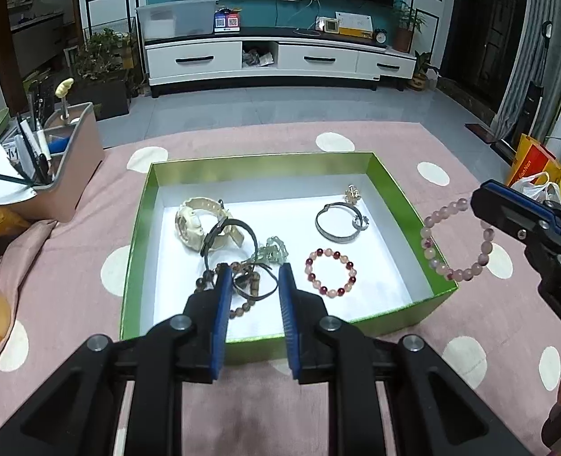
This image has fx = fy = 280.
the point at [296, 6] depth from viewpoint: 151.7 centimeters
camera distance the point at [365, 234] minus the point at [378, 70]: -143.5 centimeters
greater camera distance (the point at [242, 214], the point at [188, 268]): The point at [242, 214]
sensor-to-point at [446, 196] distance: 40.8 centimeters
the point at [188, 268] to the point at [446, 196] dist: 41.2 centimeters
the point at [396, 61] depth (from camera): 174.1 centimeters
